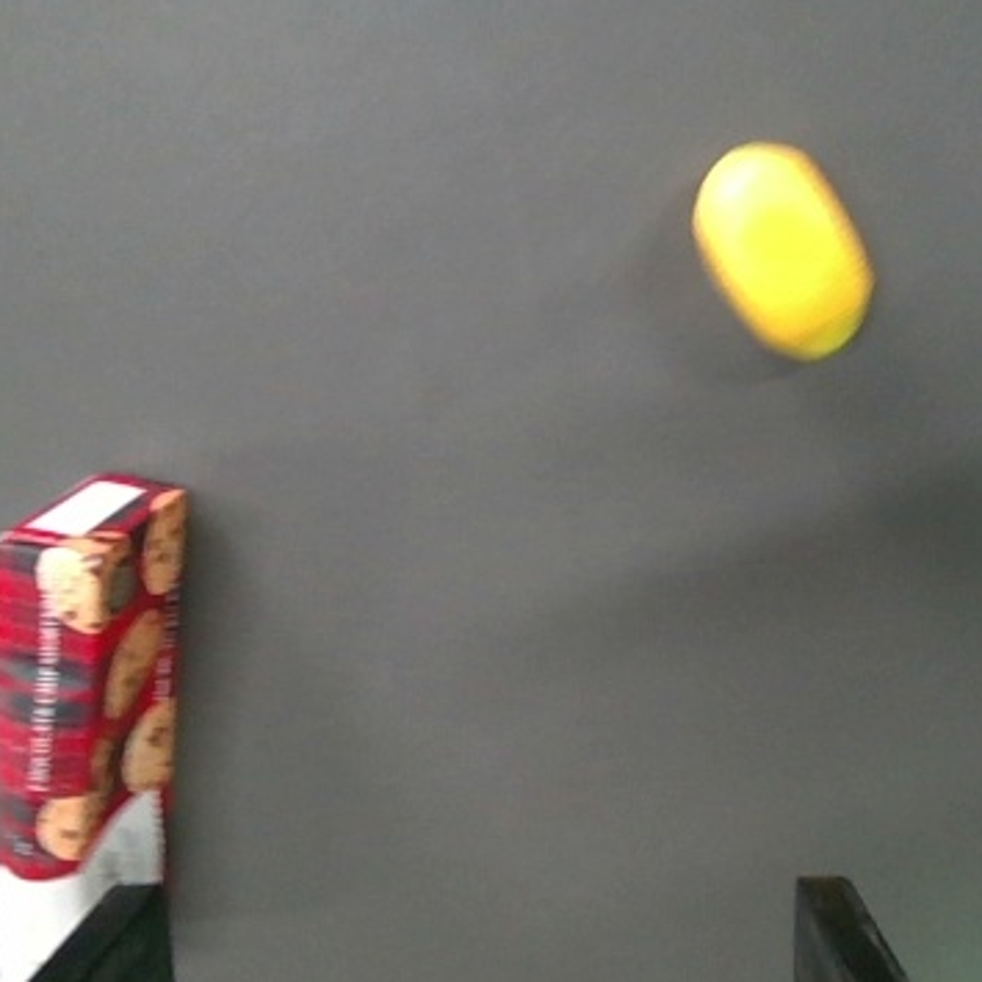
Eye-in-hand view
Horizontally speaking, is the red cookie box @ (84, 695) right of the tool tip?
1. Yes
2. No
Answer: 2.
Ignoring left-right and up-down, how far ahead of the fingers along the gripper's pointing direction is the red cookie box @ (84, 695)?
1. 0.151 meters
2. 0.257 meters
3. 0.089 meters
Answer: 2.
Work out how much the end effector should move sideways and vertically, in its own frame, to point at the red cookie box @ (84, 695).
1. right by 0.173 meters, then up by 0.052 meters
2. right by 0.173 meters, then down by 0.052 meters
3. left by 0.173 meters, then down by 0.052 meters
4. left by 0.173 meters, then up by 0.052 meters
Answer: 3.
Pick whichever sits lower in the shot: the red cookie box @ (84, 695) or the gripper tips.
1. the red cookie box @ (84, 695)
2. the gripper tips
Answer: 2.
